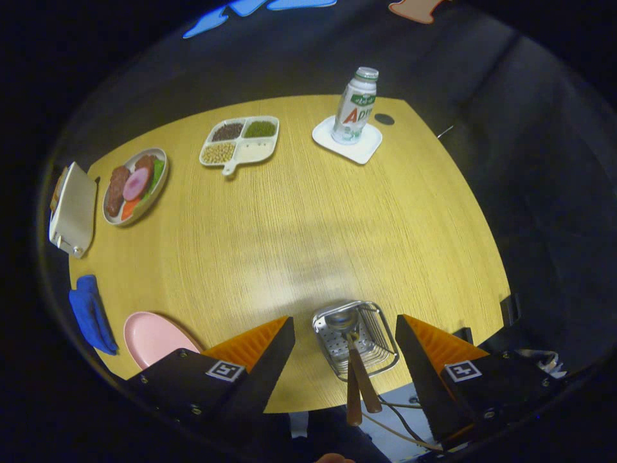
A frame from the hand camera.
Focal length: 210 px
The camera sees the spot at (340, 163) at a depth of 40.0 centimeters.
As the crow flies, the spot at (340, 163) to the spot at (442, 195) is 24.0 centimeters.
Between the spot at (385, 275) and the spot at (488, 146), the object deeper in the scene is the spot at (488, 146).
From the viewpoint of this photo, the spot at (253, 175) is 37.5 centimeters away.
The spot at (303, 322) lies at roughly 27.9 centimeters from the camera.
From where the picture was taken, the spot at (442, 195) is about 39.2 centimeters away.
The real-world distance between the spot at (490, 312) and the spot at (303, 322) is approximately 38.6 centimeters.
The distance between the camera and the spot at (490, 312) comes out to 28.4 centimeters.
